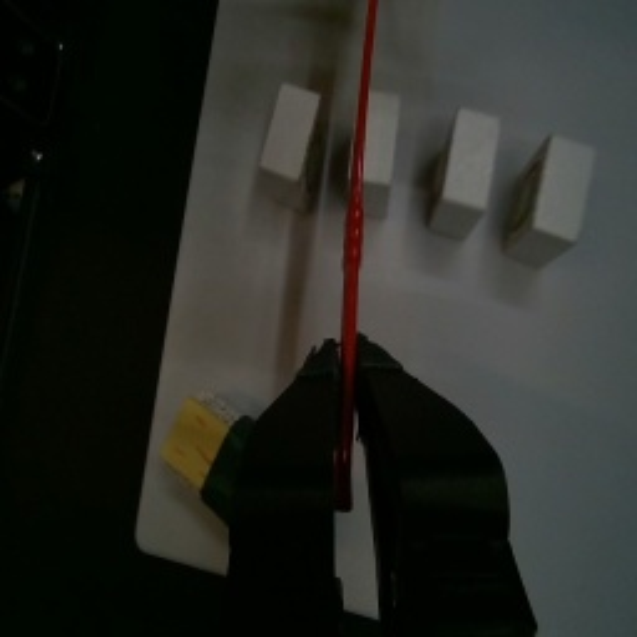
How much is the distance from the spot at pixel x=28, y=531 to the spot at pixel x=307, y=247?
A: 54 cm B: 39 cm C: 20 cm D: 28 cm
=> C
Range to the spot at pixel x=93, y=279?
A: 10 cm B: 36 cm C: 15 cm D: 24 cm
=> D
Please tell me the depth of the spot at pixel x=481, y=160 as seen from the camera.
A: 18 cm B: 10 cm C: 32 cm
=> A
Does the spot at pixel x=125, y=533 sit beyond the 39 cm mark from the camera?
A: Yes B: No
=> B
